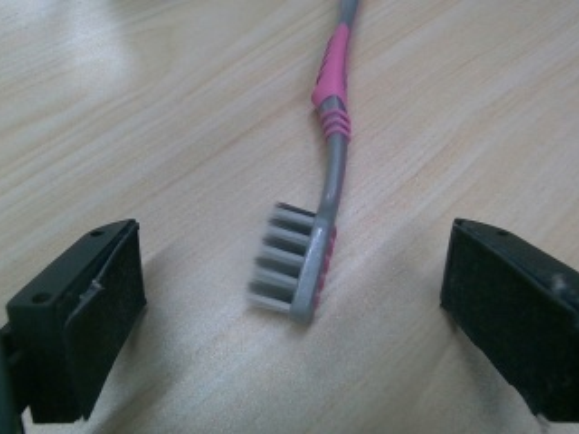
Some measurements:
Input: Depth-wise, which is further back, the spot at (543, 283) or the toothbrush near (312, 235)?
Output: That would be the toothbrush near (312, 235).
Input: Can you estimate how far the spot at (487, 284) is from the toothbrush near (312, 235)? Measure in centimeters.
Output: Best guess: 4.1 cm.
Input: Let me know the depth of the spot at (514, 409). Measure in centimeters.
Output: I'd estimate 9.6 cm.
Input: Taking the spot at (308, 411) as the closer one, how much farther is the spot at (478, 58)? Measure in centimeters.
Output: 6.4 cm behind.
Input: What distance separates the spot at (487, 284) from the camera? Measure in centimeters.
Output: That's 7.9 cm.
